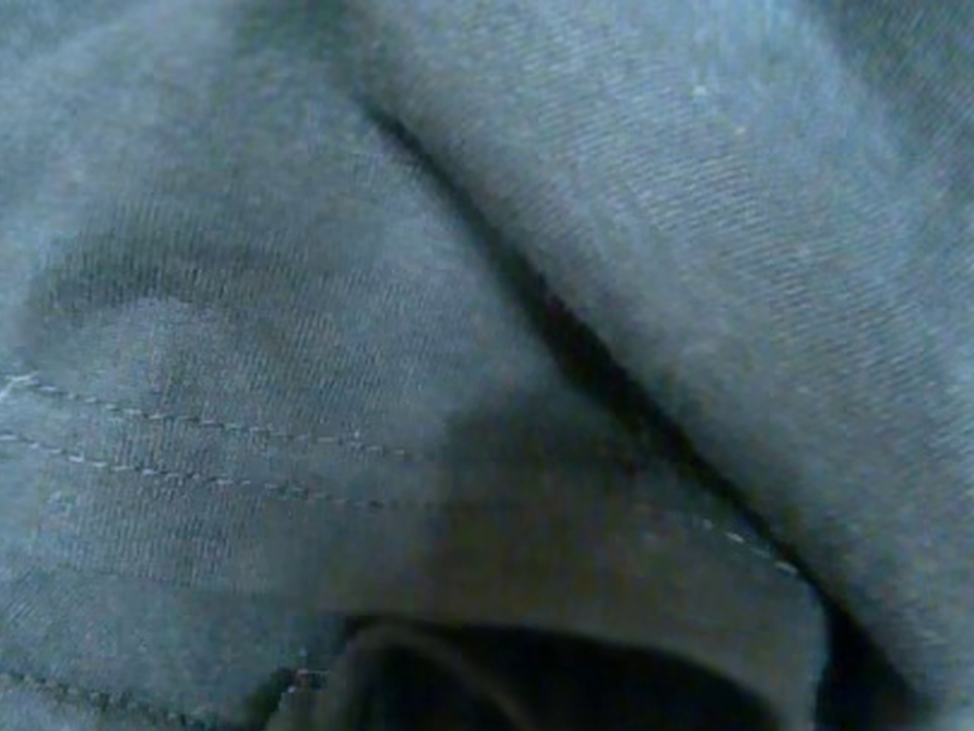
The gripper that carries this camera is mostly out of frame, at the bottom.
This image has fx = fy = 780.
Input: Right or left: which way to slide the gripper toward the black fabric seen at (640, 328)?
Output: Going by the photo, right.
